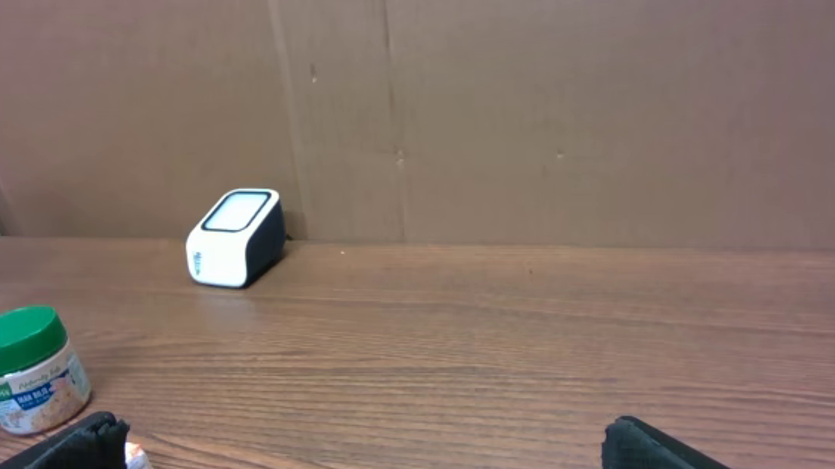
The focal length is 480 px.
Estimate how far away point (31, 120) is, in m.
0.798
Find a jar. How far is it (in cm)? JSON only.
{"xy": [18, 354], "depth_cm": 35.1}
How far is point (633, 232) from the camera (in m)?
0.565
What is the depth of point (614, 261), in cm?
54.5
